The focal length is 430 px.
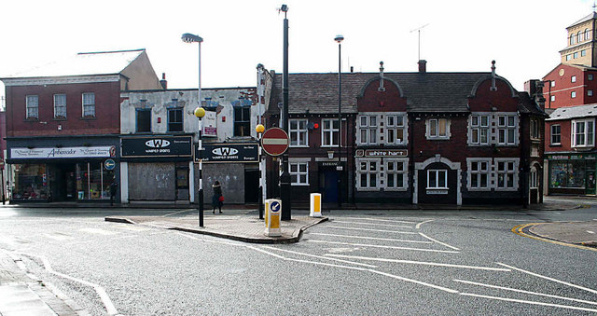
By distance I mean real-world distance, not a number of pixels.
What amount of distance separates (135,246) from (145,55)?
25312 mm

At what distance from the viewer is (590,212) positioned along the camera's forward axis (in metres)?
23.6

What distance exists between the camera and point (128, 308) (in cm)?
644

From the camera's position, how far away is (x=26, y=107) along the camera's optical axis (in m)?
29.7

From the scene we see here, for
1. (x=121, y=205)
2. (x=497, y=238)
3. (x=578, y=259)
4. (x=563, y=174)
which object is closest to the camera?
(x=578, y=259)

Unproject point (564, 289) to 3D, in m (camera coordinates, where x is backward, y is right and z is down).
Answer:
(-7.41, 4.60, 2.27)

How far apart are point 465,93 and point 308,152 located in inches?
450

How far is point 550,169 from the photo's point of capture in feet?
132

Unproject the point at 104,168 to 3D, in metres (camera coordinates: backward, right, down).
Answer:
(-29.30, -13.23, 0.70)

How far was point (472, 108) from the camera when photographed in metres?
27.9

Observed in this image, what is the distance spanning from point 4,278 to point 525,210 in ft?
81.9

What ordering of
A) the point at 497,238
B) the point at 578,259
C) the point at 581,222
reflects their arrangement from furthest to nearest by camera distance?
the point at 581,222, the point at 497,238, the point at 578,259

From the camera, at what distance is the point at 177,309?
6.31 m

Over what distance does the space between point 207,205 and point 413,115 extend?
14.5m

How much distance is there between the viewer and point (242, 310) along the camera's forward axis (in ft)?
20.4

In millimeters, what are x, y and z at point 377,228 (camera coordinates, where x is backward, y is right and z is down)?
(-14930, 2746, 2469)

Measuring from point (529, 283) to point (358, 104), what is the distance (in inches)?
827

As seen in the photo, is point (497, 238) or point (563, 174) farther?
point (563, 174)

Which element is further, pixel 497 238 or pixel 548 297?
pixel 497 238

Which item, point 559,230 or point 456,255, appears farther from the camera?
point 559,230

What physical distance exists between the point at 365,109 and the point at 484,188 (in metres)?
9.26

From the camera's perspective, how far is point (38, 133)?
2961 cm

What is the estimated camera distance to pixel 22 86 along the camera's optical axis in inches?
1169
